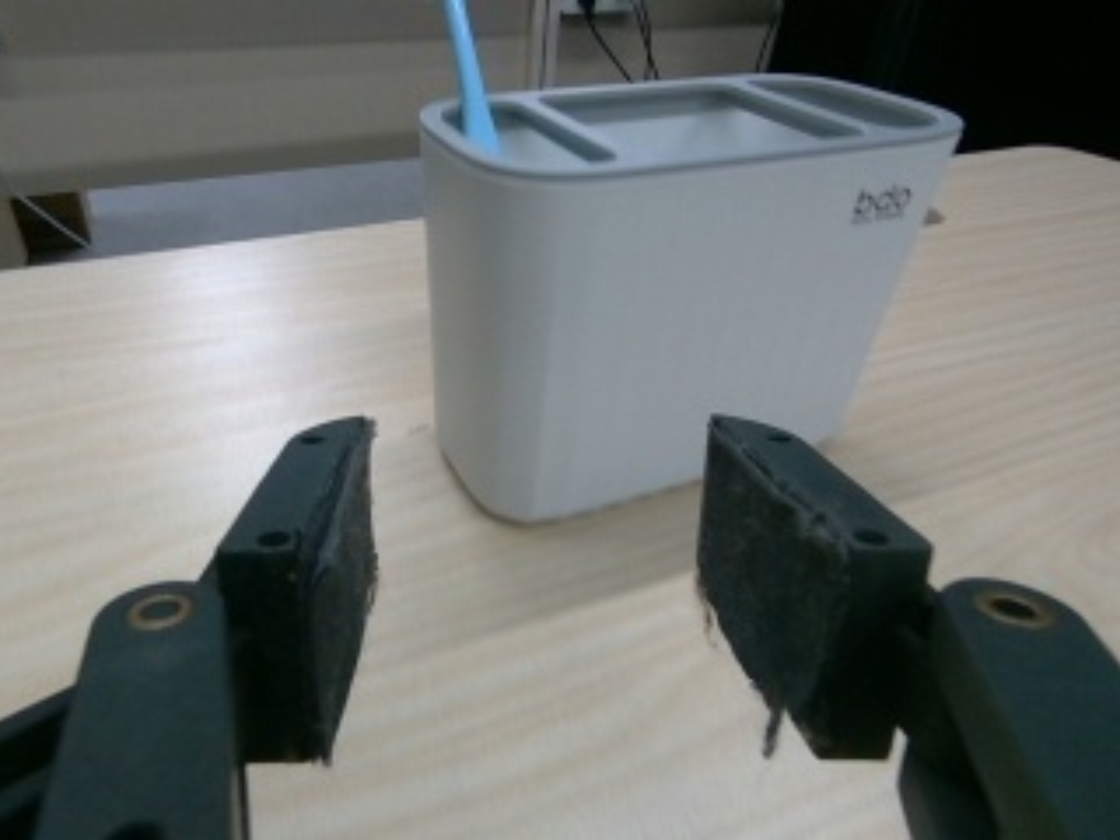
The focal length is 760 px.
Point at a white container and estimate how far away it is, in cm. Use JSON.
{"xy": [673, 243], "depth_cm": 18.6}
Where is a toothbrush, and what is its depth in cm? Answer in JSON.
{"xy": [481, 127], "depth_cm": 19.8}
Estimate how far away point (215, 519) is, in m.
0.234
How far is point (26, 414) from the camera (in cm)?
27.8
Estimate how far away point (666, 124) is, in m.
0.251
